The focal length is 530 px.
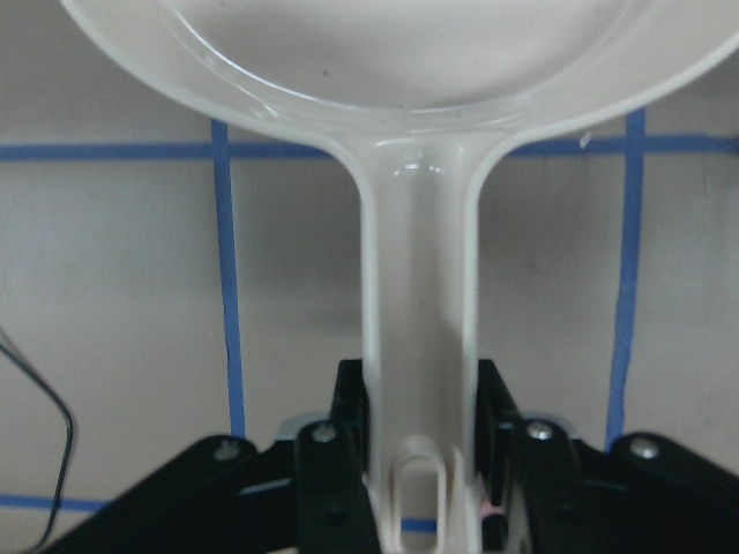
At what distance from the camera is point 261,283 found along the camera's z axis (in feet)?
1.097

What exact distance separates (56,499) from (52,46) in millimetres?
305

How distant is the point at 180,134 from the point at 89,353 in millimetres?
158

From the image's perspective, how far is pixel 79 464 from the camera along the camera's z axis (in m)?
0.369

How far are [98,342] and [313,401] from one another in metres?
0.149

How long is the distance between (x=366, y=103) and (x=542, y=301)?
184mm

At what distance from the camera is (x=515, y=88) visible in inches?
7.35

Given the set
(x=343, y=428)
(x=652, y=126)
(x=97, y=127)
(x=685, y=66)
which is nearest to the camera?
(x=343, y=428)

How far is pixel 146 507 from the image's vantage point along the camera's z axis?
0.088 metres

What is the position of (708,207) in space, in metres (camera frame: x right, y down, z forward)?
(0.190, -0.039, 0.304)

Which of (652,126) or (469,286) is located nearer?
(469,286)

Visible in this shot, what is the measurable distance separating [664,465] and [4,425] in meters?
0.420

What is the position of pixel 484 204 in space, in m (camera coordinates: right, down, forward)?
(0.065, -0.042, 0.318)

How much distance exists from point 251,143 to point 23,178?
155 mm

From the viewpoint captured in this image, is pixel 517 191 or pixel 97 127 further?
pixel 97 127

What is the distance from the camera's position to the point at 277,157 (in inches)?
12.74

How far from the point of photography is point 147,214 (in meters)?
0.343

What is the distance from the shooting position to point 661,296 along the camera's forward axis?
0.311 metres

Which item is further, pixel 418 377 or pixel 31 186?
pixel 31 186

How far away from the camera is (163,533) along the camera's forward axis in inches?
3.38

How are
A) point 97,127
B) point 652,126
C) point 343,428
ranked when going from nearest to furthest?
point 343,428 < point 652,126 < point 97,127

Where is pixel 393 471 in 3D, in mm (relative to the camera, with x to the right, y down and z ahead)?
(5, 55, 151)

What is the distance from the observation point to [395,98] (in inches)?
7.58
